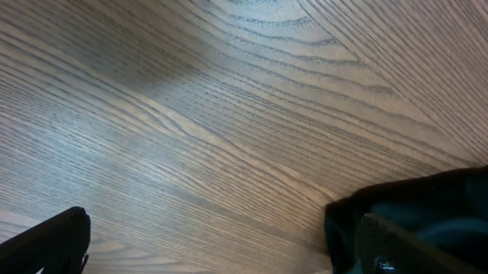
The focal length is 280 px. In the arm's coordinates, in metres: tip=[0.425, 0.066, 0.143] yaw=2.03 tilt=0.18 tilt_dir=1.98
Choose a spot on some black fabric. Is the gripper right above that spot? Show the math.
Black fabric: at (443, 205)
Spot straight below the gripper: (191, 83)
Error right in the image: about 0.273 m
Error up in the image: about -0.149 m
Image right, in the arm's axes = (cos(yaw), sin(yaw)) = (cos(2.03), sin(2.03)) = (-0.443, 0.896)
Image up, in the arm's axes = (-sin(yaw), cos(yaw)) = (-0.896, -0.443)
Move = error right * image right + error up * image up = 0.273 * (-0.443, 0.896) + (-0.149) * (-0.896, -0.443) = (0.013, 0.311) m
Target = tip + move = (0.425, 0.066) + (0.013, 0.311) = (0.438, 0.377) m
Length of the move = sqrt(0.013^2 + 0.311^2) = 0.311 m
Lined up (within 0.02 m)? 0.311 >= 0.02, so no
